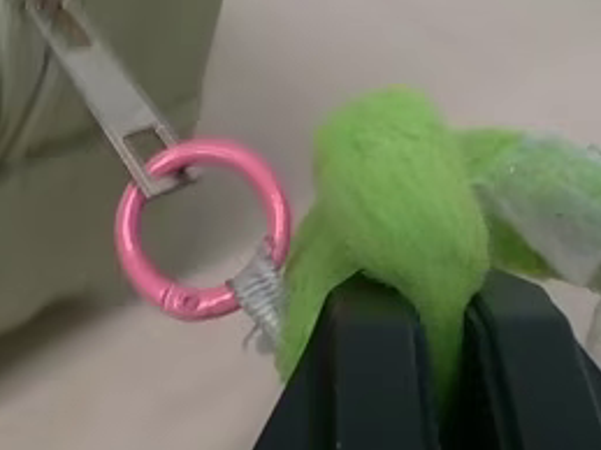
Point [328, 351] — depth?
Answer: 2.9 inches
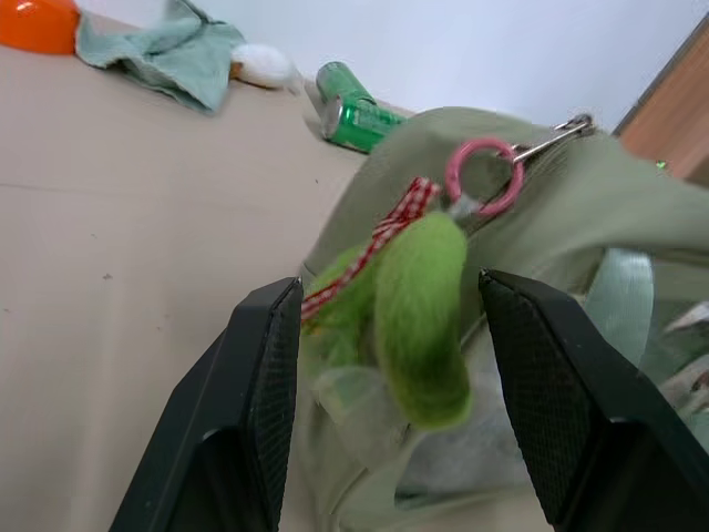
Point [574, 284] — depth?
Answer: 4.6 inches
